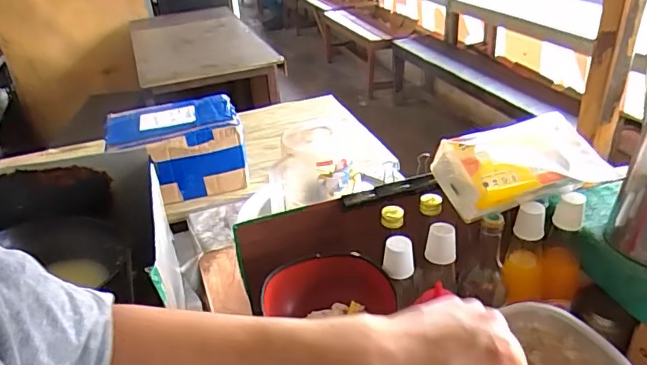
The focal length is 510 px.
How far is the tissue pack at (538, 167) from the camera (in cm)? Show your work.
Edges: (439, 186), (589, 142)
True size ≈ 20.4 cm
Size in the image = sqrt((589 - 439)^2 + (186 - 142)^2) = 156 px
Depth = focal length * true size / size in the image = 510 * 20.4 / 156 = 66.7 cm
